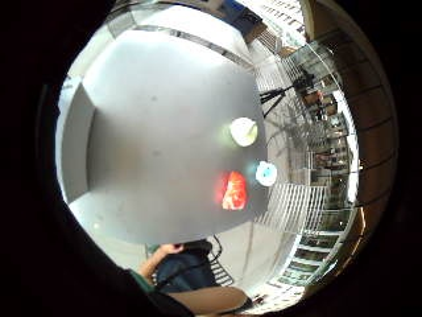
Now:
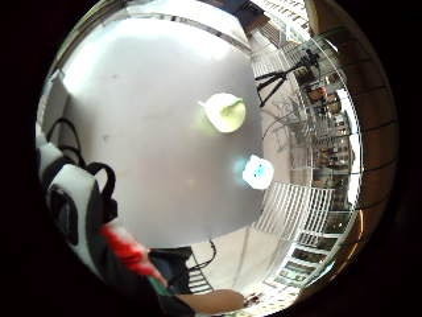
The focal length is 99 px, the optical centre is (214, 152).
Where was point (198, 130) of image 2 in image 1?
[226, 144]
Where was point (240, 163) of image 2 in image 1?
[252, 166]
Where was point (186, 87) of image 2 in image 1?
[216, 112]
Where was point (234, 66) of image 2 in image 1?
[245, 90]
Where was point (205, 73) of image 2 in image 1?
[226, 99]
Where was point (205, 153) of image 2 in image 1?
[231, 161]
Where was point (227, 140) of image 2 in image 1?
[244, 150]
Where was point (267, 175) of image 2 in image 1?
[273, 175]
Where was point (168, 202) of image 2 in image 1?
[207, 198]
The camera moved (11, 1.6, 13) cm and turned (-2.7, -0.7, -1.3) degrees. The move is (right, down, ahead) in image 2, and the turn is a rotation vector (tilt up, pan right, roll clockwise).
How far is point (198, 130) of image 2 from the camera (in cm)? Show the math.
Match in image 1: (226, 144)
Lens distortion: small
Without the rotation = (226, 144) rotated by (2.7, 0.7, 1.3) degrees = (228, 140)
Parallax in x = 228 − 198 = 30 px
Pixels from centre = 228 − 214 = 14 px
Depth = (focal length × move right − pixels from centre × move ahead) ÷ parallax = (99 × 11 − 14 × 13) ÷ 30 = (1089 − 182) ÷ 30 = 907 ÷ 30 = 30.2 cm
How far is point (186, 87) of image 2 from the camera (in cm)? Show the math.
Match in image 1: (216, 112)
Lens distortion: too large to triangulate
Depth ≈ 28.4 cm
